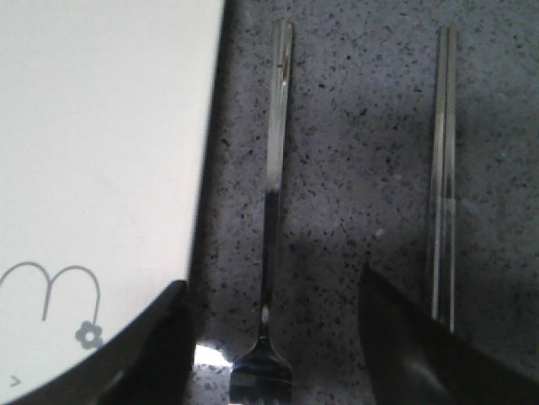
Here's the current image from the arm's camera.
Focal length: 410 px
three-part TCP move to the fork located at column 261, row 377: Left: 1cm / down: 5cm / forward: 2cm
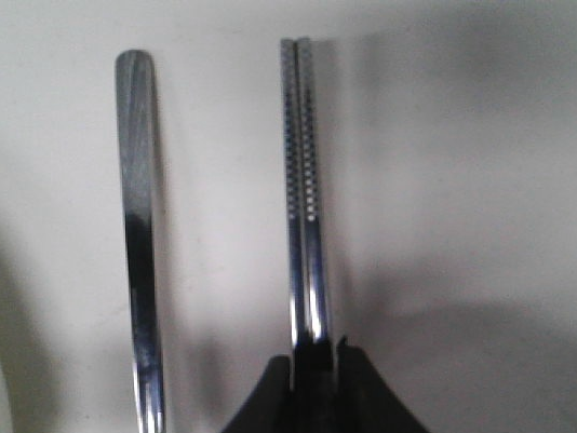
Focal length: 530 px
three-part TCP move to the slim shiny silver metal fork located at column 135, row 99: Left: 5cm / up: 6cm / forward: 4cm
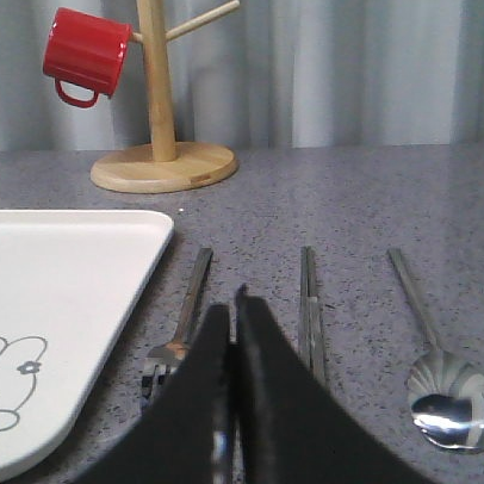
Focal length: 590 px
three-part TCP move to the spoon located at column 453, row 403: Right: 9cm / down: 10cm / forward: 10cm
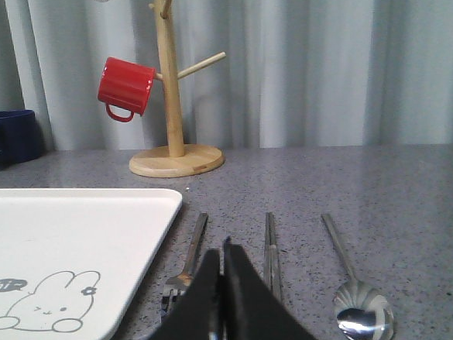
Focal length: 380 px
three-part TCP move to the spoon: Right: 9cm / down: 10cm / forward: 10cm
